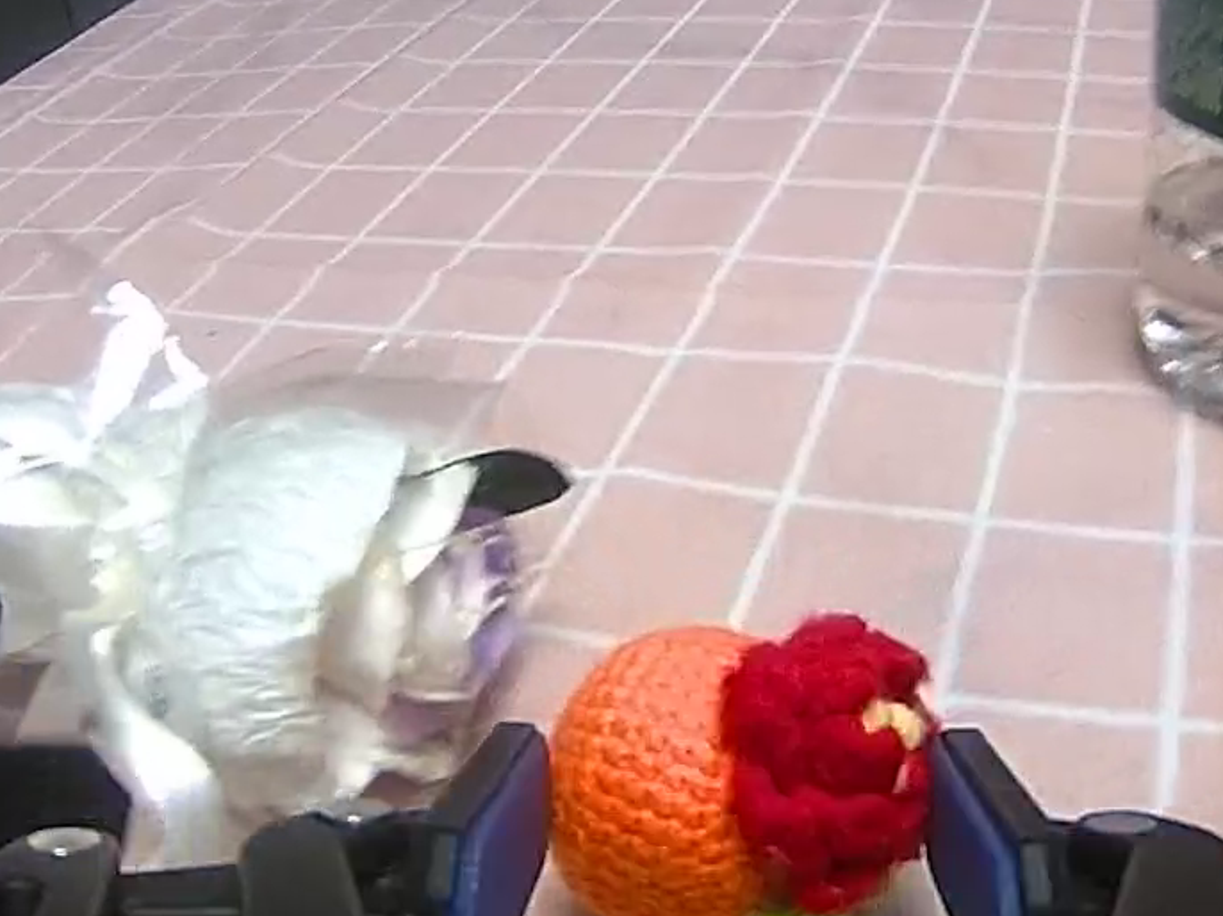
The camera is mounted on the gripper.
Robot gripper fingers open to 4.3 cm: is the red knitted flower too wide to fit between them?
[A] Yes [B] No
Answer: B
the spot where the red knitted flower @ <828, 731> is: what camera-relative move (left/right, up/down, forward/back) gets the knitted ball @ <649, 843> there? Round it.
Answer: Right by 2 cm, up by 1 cm, back by 0 cm.
